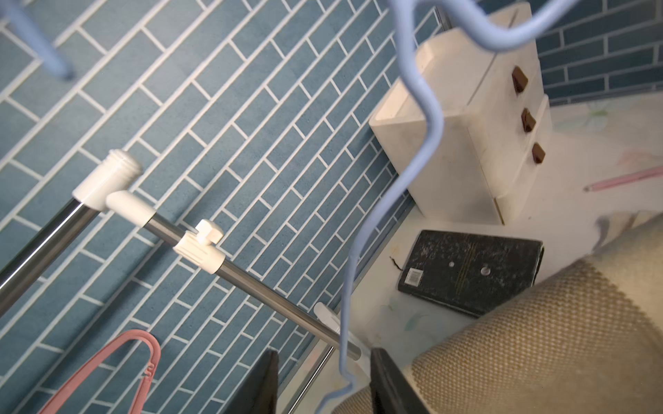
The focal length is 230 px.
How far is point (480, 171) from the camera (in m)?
0.393
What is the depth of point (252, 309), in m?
0.537
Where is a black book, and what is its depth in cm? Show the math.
Location: (469, 272)
Edges: (466, 314), (474, 234)
Size in pixels = √((474 - 466)² + (314 - 234)²) = 80 px
Real size ≈ 15.1 cm
Depth = focal length · real size / size in pixels = 230 · 15.1 / 80 = 43.4 cm
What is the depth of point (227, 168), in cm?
43.9
